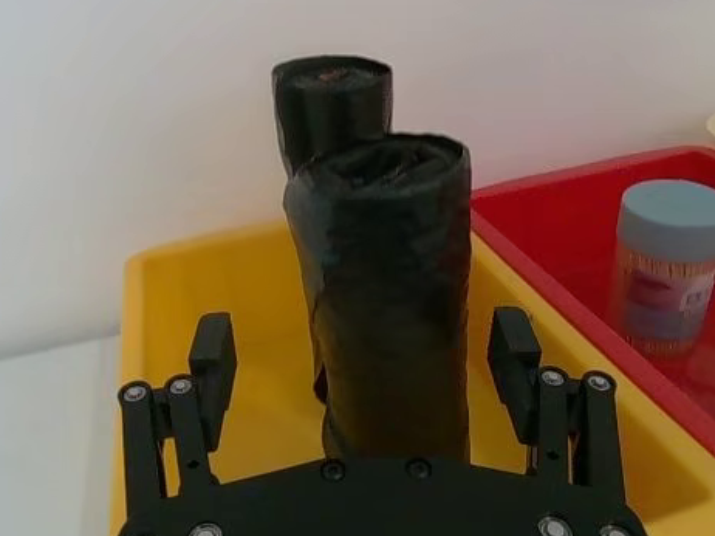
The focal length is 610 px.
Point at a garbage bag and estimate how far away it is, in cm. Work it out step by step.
Location: (384, 281)
Opposite edges: (307, 297), (465, 297)
Size in pixels = 465 - 307 = 158 px
Real size ~ 4.4 cm
Depth = focal length * real size / size in pixels = 610 * 4.4 / 158 = 17.0 cm
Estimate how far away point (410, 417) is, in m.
0.18
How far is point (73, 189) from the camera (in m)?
0.34
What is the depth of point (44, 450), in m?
0.32
